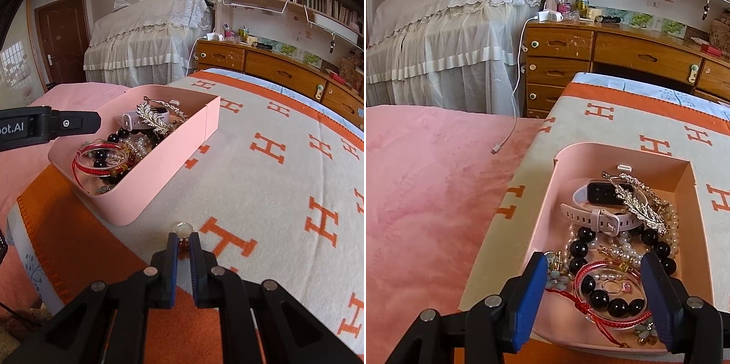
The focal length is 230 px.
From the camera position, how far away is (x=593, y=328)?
0.465 feet

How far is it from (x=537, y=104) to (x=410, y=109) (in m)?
0.705

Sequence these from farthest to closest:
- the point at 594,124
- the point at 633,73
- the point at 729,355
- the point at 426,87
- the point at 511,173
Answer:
the point at 426,87 → the point at 633,73 → the point at 511,173 → the point at 594,124 → the point at 729,355

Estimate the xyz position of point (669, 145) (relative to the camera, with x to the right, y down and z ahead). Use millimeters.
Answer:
(176, -57, 300)

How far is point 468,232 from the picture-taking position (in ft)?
1.185

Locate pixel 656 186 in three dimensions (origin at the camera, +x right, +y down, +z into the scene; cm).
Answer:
(11.7, 0.4, 23.1)

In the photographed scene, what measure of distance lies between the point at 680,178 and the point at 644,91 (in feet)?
1.025

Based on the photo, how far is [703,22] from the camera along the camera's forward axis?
0.934m

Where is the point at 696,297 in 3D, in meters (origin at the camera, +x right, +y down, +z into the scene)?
(0.054, 0.044, 0.065)

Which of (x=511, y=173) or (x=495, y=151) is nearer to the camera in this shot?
(x=511, y=173)

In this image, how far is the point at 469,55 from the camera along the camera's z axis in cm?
102.4

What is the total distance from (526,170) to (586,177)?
7.1 cm

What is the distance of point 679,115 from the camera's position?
1.218ft

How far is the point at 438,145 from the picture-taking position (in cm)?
54.0

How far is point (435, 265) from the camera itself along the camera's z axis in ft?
1.045

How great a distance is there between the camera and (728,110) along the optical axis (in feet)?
1.413

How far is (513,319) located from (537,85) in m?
1.215

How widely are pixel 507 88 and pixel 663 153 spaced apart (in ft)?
3.486

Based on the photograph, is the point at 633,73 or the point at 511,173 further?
the point at 633,73

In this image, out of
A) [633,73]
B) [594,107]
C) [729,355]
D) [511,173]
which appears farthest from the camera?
[633,73]

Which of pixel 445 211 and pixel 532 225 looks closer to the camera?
pixel 532 225

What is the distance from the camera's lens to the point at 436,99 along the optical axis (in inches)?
48.92

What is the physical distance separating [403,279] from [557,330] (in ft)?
0.970
